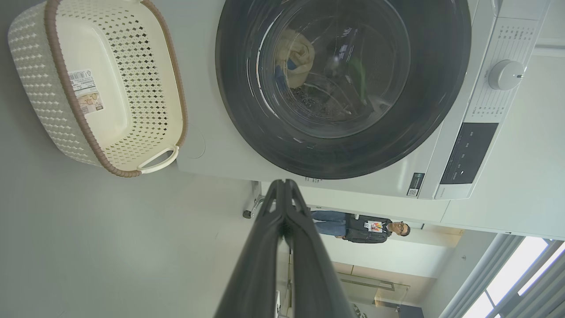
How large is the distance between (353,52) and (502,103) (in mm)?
303

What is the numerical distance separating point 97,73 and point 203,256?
0.77 meters

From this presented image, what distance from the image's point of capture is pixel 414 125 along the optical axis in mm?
427

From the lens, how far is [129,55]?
429 millimetres

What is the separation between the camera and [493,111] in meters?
0.40

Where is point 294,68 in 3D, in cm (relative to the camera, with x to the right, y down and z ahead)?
(3.1, -21.8, 53.8)

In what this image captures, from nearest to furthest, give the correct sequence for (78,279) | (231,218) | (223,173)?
(78,279)
(223,173)
(231,218)

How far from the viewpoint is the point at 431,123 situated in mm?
411

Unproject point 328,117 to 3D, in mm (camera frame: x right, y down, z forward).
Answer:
(109, -88, 506)

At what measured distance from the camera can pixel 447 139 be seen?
1.450 feet

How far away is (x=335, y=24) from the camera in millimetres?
444

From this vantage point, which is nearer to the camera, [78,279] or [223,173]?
[78,279]

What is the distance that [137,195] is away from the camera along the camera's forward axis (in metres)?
0.53

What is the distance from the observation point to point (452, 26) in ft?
1.18

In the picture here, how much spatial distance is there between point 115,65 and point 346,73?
49.5cm

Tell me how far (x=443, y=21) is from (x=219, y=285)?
1.32m

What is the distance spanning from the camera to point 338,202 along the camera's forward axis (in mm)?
1359

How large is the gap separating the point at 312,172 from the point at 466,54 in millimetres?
364

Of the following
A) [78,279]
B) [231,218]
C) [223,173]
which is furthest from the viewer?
[231,218]

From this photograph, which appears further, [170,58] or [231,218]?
[231,218]

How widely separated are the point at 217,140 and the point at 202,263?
61.9 centimetres

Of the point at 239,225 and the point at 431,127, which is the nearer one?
the point at 431,127

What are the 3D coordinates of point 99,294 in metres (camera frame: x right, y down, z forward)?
(-0.401, 0.307, 0.448)
